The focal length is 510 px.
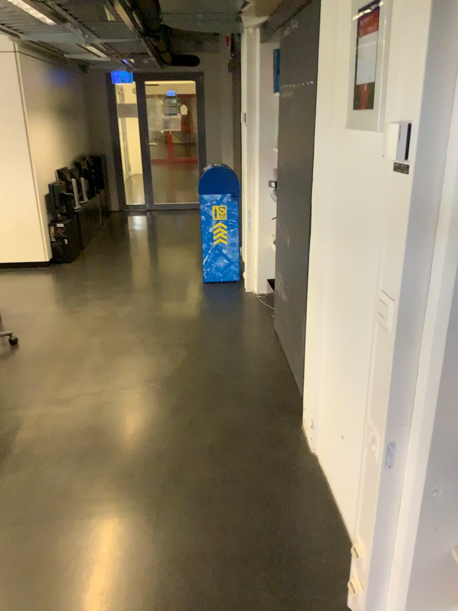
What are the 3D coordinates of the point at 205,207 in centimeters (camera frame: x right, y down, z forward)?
(-21, -83, 463)

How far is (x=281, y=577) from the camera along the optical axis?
5.88 ft

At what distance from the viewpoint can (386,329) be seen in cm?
126

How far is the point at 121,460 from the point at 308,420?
923 millimetres

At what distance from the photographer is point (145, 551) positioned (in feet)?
6.25

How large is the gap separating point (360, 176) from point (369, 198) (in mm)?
133

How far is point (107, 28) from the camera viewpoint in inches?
148

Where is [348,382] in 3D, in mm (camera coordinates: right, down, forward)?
(441, 305, 1858)

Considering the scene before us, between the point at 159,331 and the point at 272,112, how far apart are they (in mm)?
1953

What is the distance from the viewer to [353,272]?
5.72 feet

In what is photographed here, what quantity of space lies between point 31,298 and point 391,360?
3.84 metres

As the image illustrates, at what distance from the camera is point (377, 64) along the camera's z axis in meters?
1.44

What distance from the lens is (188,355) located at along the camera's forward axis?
3.43 m

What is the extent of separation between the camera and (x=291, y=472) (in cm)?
230

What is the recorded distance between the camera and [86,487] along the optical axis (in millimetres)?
2240

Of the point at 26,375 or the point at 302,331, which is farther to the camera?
the point at 26,375

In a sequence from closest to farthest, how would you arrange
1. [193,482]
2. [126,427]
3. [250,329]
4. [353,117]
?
[353,117], [193,482], [126,427], [250,329]

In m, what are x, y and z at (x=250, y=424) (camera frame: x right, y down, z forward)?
(0.12, 0.66, 2.67)

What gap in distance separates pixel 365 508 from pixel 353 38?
1.44m

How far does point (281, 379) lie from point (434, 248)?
2.11 meters

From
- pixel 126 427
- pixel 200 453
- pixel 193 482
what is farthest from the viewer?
pixel 126 427

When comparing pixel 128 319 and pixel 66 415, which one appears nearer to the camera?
pixel 66 415

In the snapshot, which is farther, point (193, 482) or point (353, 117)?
point (193, 482)
